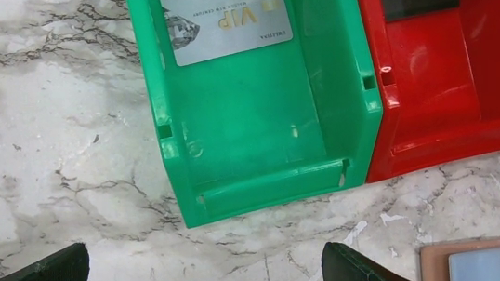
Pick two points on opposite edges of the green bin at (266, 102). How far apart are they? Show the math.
Real size ≈ 11.7 cm
Edges: (151, 101), (368, 51)
Apparent size = √((368 - 151)² + (101 - 51)²) = 223 px
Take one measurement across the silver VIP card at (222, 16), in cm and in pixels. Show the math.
Real size ≈ 8.5 cm
Edges: (168, 30), (284, 2)
Apparent size = √((284 - 168)² + (30 - 2)²) = 119 px
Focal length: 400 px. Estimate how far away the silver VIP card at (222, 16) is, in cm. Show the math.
Depth = focal length × real size / apparent size = 400 × 8.5 / 119 = 28.6 cm
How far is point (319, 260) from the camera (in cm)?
29.5
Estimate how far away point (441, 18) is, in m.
0.294
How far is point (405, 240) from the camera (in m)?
0.298
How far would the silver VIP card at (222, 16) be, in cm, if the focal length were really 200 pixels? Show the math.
Depth = focal length × real size / apparent size = 200 × 8.5 / 119 = 14.3 cm
